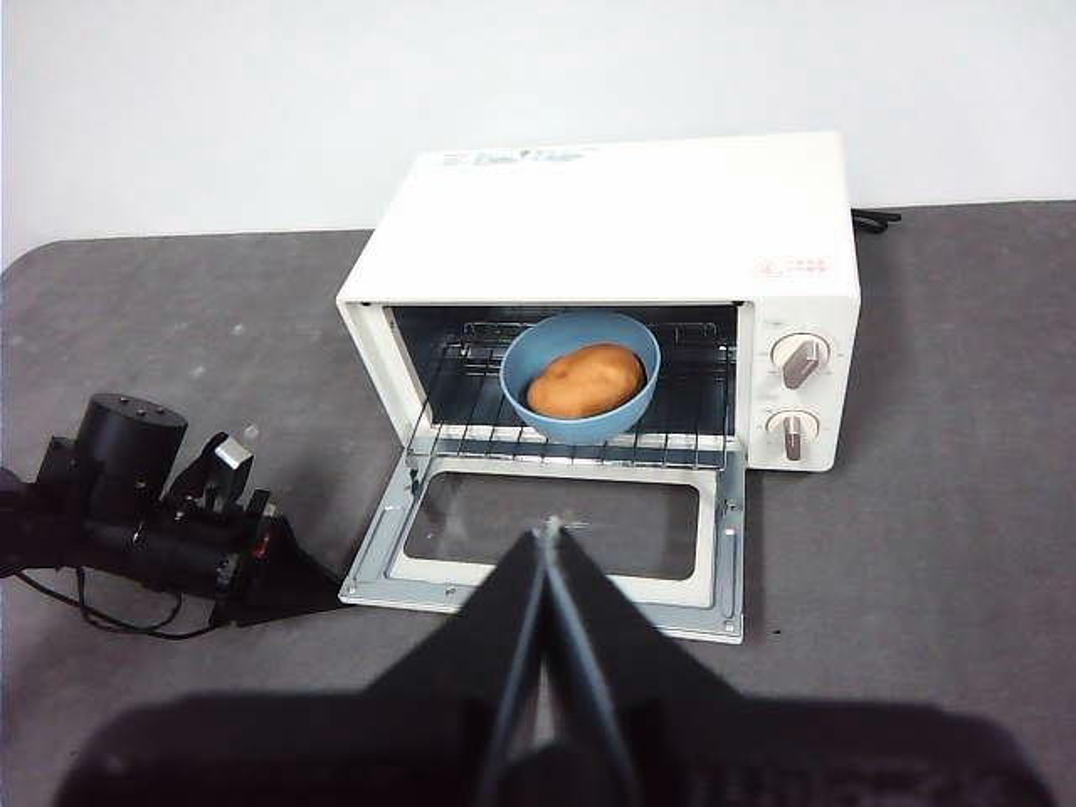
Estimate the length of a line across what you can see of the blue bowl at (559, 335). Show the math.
Physical size ≈ 11.8 cm
Opposite edges: (500, 378), (656, 378)
Apparent size = 656 - 500 = 156 px
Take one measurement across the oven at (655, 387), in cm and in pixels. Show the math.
Physical size ≈ 35.6 cm
Opposite edges: (377, 389), (845, 387)
Apparent size = √((845 - 377)² + (389 - 387)²) = 468 px
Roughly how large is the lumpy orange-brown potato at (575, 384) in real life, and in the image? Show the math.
Physical size ≈ 8.9 cm
Opposite edges: (526, 401), (640, 364)
Apparent size = √((640 - 526)² + (401 - 364)²) = 120 px
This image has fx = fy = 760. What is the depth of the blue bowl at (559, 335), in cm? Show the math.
Depth = focal length × physical size / apparent size = 760 × 11.8 / 156 = 57.5 cm
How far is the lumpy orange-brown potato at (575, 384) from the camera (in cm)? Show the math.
Depth = focal length × physical size / apparent size = 760 × 8.9 / 120 = 56.4 cm
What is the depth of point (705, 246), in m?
0.523
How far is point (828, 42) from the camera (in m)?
0.748
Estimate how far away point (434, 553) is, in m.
0.627
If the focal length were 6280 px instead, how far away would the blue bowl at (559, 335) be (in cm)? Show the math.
Depth = focal length × physical size / apparent size = 6280 × 11.8 / 156 = 475.0 cm
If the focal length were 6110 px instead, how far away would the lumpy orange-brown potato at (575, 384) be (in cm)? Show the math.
Depth = focal length × physical size / apparent size = 6110 × 8.9 / 120 = 453.2 cm
